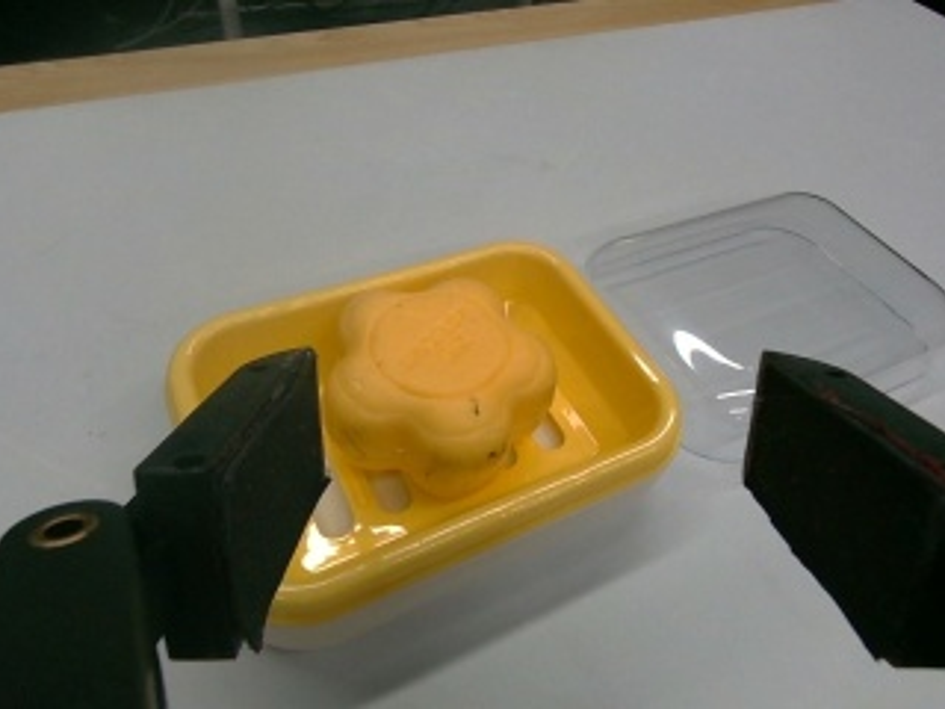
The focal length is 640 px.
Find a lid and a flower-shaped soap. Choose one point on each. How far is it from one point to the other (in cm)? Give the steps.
Lid: at (760, 276), depth ≈ 27.6 cm
Flower-shaped soap: at (438, 388), depth ≈ 16.4 cm
Gap across the image ≈ 13.9 cm
Depth gap = 27.6 − 16.4 = 11.2 cm
Straight-line distance = √(gap across the image² + depth gap²) = √(13.9² + 11.2²) = 17.9 cm
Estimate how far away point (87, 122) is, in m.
0.300
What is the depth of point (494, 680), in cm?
16.3
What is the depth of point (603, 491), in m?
0.167
